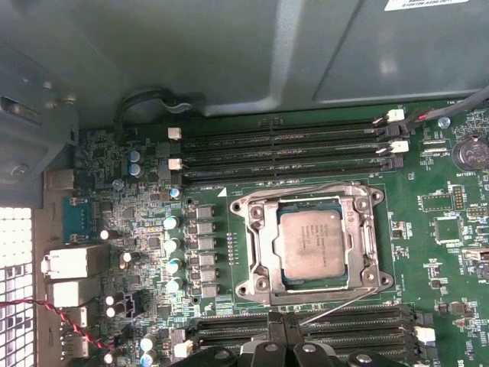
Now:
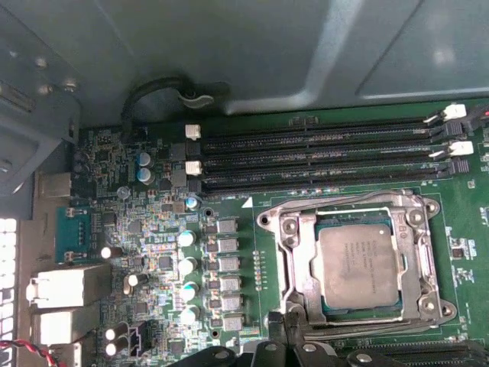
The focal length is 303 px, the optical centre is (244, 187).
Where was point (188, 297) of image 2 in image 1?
[173, 271]
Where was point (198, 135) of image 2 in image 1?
[179, 136]
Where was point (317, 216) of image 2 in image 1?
[279, 204]
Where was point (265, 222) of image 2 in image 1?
[237, 209]
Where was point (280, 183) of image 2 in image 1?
[249, 176]
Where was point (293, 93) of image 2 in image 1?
[260, 99]
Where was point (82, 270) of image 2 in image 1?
[85, 249]
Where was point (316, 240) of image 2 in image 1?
[278, 223]
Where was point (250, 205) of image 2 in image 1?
[225, 194]
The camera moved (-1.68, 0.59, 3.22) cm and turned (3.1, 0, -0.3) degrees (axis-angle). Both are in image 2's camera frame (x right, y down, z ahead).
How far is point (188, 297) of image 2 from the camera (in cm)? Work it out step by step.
Same point in image 1: (173, 271)
Lens distortion: small
With the camera's turn undone = (173, 271) rotated by (-3.1, 0, 0.3) degrees = (171, 289)
Disparity in x = 171 - 188 = -17 px
Pixels from centre = 171 - 244 = -73 px
Depth = (focal length × move right - pixels from centre × move ahead) / disparity = (303 × (-1.68) - (-73) × 3.22) / (-17) = (-509.04 - (-235.06)) / (-17) = -273.98 / (-17) = 16.1 cm
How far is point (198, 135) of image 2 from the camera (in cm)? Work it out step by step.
Same point in image 1: (179, 136)
Lens distortion: small
With the camera's turn undone = (179, 136) rotated by (-3.1, 0, 0.3) degrees = (180, 152)
Disparity in x = 180 - 198 = -18 px
Pixels from centre = 180 - 244 = -64 px
Depth = (focal length × move right - pixels from centre × move ahead) / disparity = (303 × (-1.68) - (-64) × 3.22) / (-18) = (-509.04 - (-206.08)) / (-18) = -302.96 / (-18) = 16.8 cm
